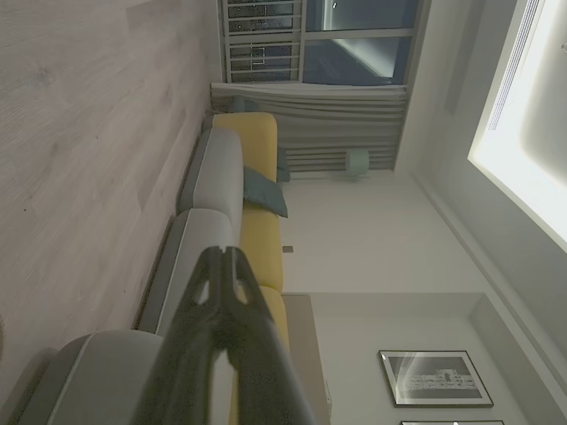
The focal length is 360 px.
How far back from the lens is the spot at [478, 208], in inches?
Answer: 152.1 in
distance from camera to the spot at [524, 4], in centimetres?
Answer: 314.4 cm
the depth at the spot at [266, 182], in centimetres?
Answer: 331.5 cm
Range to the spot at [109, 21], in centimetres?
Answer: 117.3 cm
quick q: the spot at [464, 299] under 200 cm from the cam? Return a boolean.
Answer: False
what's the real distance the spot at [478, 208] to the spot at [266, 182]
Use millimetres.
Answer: 2190 mm
